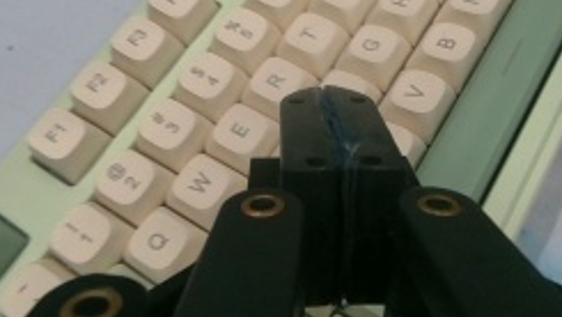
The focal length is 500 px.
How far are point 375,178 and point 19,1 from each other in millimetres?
225

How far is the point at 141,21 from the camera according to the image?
15.9 cm

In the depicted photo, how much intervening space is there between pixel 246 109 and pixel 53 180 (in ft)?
0.202

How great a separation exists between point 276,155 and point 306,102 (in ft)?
0.102

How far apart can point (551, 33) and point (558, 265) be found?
0.214ft

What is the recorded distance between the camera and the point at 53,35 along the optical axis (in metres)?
0.224

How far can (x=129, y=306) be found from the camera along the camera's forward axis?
6.2 centimetres

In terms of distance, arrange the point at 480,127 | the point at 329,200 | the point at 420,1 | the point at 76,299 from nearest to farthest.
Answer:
the point at 76,299 → the point at 329,200 → the point at 480,127 → the point at 420,1

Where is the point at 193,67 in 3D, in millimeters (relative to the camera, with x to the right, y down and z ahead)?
(-26, -27, 150)

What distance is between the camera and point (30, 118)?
0.671 feet

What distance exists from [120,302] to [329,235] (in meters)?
0.038

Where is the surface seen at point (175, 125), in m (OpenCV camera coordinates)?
(-0.030, -0.009, 0.143)

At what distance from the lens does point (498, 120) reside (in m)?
0.130

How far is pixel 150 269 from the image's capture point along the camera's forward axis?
0.128m

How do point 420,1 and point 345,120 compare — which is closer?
point 345,120

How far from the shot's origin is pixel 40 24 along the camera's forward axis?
0.230 m

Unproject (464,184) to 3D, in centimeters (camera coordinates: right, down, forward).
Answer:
(4.7, 0.7, 12.5)

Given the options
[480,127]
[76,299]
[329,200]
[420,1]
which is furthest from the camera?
[420,1]

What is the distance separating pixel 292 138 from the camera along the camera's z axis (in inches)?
3.75

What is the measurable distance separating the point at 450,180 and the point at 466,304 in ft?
0.236

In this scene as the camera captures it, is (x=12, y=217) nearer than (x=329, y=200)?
No

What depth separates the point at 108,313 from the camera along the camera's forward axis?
62 mm
